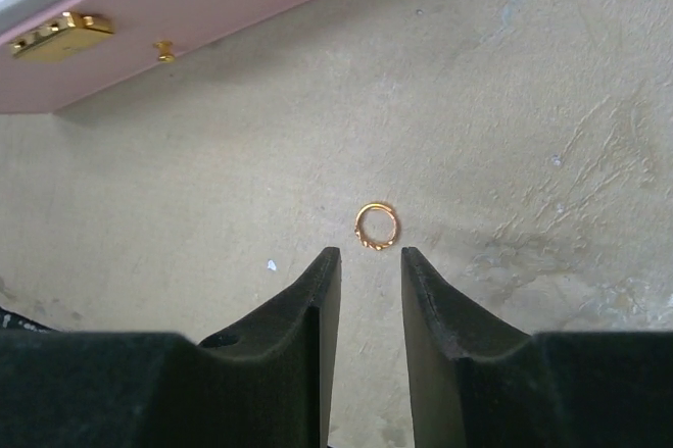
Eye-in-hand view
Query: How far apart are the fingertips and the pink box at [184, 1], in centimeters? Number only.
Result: 11.1
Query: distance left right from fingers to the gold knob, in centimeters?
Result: 9.0 to the left
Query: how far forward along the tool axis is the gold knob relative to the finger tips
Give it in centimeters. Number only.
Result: 9.2
